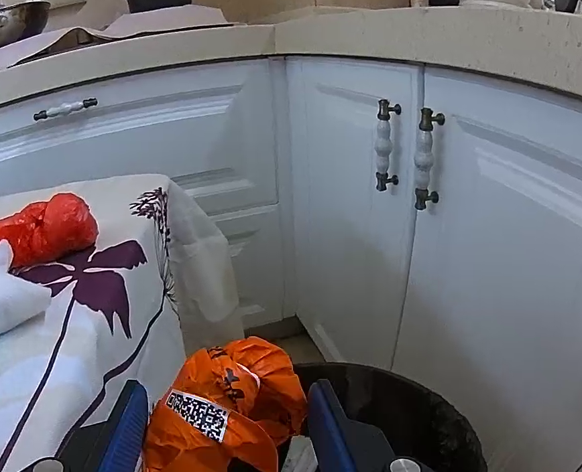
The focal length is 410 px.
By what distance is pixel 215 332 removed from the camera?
550 mm

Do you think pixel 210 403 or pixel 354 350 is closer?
pixel 210 403

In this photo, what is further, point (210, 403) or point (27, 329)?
point (27, 329)

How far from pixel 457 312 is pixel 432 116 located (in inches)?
8.87

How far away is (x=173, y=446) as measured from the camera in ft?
0.31

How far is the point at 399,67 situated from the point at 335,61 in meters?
0.16

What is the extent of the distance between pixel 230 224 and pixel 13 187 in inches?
17.69

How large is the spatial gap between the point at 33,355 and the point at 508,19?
0.41 m

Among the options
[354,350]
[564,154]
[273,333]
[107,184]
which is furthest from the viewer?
[273,333]

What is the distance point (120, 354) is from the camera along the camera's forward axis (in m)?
0.22

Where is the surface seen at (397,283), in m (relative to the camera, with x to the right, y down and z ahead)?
(0.154, 0.065, 0.577)

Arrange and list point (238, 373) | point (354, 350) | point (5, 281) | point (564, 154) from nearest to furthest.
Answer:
point (238, 373)
point (5, 281)
point (564, 154)
point (354, 350)

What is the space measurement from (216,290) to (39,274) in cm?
30.5

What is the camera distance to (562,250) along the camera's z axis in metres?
0.31

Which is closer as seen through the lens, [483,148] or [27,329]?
[27,329]

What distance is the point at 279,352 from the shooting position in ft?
0.39

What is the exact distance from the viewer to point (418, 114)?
456mm

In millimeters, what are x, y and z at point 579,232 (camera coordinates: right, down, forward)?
(245, -12, 288)

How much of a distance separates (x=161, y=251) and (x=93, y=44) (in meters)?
0.54

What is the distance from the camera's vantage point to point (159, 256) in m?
0.35

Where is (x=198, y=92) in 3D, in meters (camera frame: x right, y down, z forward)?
(-0.163, -0.271, 0.724)

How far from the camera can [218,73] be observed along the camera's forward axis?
2.375 feet

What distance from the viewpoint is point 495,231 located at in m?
0.39
